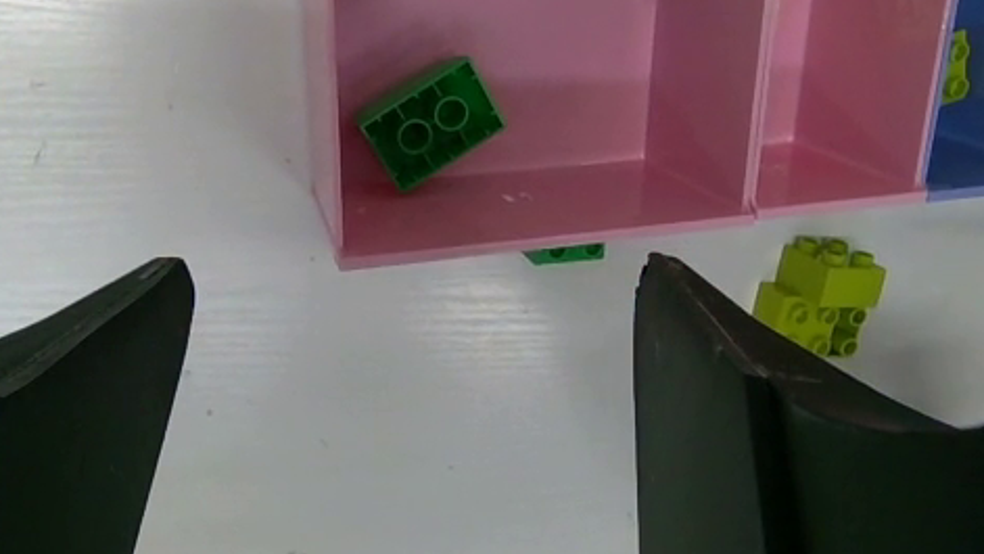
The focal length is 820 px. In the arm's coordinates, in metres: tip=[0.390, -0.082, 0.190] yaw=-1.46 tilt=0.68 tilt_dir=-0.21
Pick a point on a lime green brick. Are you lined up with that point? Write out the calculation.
Lime green brick: pixel (822, 291)
Where the gripper would land if lowered vertically: (278, 124)
Offset right in the image ≈ 0.237 m
Offset up in the image ≈ -0.078 m
Image right, in the arm's axes = (cos(yaw), sin(yaw)) = (cos(-1.46), sin(-1.46)) = (0.111, -0.994)
Image up, in the arm's axes = (-sin(yaw), cos(yaw)) = (0.994, 0.111)
Move = offset right × image right + offset up × image up = 0.237 × (0.111, -0.994) + (-0.078) × (0.994, 0.111) = (-0.051, -0.244) m
Target = tip + move = (0.390, -0.082) + (-0.051, -0.244) = (0.339, -0.326) m
Length of the move = √((-0.051)² + (-0.244)²) = 0.249 m
Lined up (within 0.02 m)? 0.249 ≥ 0.02, so no
